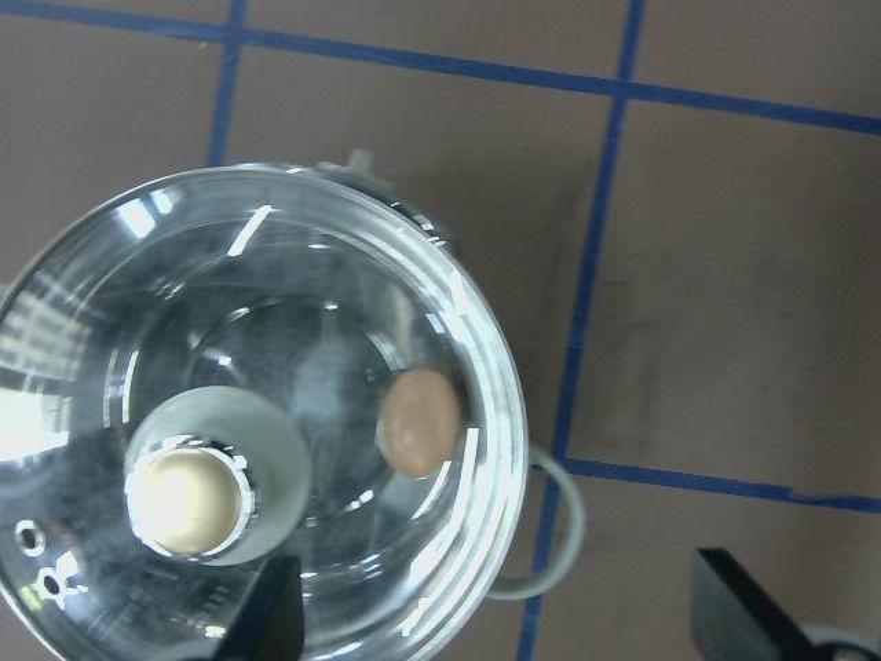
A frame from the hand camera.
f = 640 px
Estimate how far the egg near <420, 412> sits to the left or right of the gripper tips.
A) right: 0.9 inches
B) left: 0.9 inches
B
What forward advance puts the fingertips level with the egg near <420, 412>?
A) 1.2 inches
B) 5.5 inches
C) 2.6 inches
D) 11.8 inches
B
